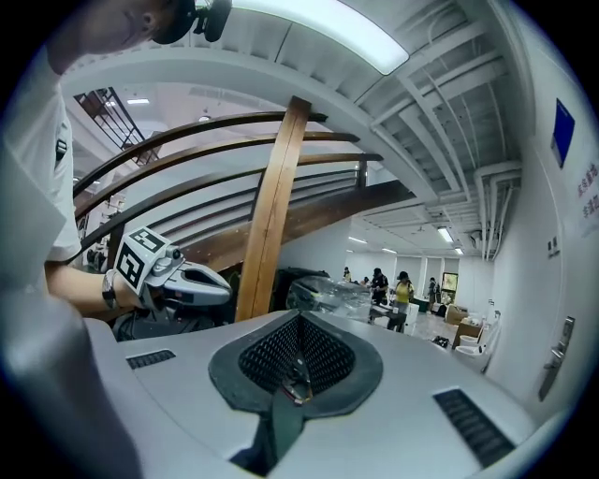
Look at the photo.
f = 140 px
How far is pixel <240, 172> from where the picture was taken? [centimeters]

66 cm.

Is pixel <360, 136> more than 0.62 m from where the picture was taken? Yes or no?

Yes.

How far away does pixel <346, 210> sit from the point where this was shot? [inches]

42 in.

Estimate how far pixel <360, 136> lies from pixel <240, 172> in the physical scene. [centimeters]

109 cm.

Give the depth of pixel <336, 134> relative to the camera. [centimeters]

96 cm.

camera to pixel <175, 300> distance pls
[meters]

0.17 m.

